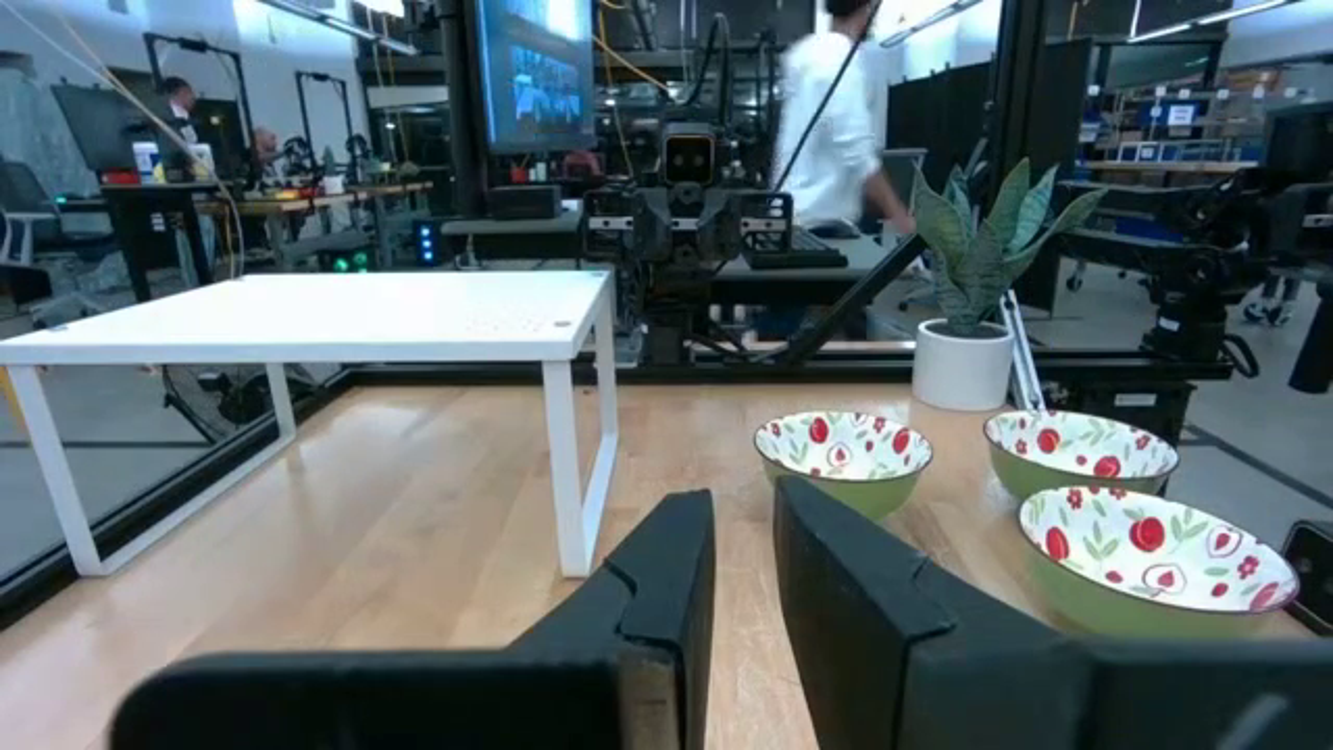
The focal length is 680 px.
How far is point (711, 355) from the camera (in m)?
0.814
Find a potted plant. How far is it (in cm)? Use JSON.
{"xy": [984, 248], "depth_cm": 65.0}
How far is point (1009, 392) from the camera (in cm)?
70.5
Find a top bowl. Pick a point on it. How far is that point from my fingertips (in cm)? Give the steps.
Where the fingertips would meet: at (734, 500), depth: about 11.0 cm
Top bowl: at (1057, 448), depth: about 51.8 cm
Ahead = object depth - fingertip depth = 51.8 - 11.0 = 40.8 cm
Right of the fingertips: about 28.8 cm
Down from the fingertips: about 3.2 cm
Straight-line distance = sqrt(ahead^2 + right^2 + down^2) = sqrt(40.8^2 + 28.8^2 + 3.2^2) = 50.0 cm
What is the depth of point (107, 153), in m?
3.396
